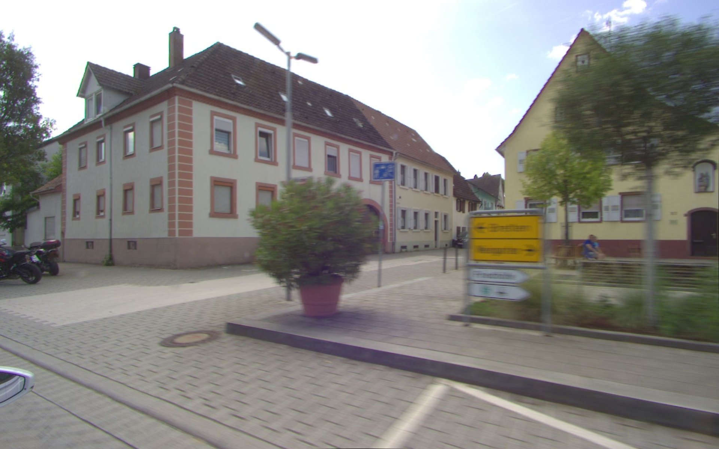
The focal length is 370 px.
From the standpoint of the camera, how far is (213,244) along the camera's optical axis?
52.8 ft

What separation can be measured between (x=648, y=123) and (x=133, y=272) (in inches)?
622

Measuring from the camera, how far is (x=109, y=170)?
18.7m

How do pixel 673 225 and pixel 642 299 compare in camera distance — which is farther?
pixel 673 225

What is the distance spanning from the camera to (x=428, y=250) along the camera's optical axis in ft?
98.0

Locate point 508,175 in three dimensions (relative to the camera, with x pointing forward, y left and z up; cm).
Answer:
(2347, -951, 344)

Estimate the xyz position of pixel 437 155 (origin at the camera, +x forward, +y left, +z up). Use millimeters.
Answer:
(36402, -7710, 7226)

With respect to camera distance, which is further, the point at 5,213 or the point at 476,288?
the point at 5,213

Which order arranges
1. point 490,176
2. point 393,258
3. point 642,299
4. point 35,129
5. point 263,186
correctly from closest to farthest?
point 642,299
point 35,129
point 263,186
point 393,258
point 490,176

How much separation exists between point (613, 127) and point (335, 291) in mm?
4558

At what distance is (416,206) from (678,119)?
24.5m

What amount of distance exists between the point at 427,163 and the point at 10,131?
981 inches

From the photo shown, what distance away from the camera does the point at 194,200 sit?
15475mm

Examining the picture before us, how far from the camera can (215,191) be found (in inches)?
642

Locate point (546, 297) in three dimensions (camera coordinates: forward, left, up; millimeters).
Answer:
(4751, -2413, -822)

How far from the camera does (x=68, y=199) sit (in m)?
21.9

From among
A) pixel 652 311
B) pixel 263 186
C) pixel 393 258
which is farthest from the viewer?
pixel 393 258

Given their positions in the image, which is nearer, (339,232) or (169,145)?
(339,232)

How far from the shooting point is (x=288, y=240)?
203 inches

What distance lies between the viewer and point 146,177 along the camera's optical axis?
1649 centimetres

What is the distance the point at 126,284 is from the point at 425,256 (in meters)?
16.8

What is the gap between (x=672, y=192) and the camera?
19.1 metres

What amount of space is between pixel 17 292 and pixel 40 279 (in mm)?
2040
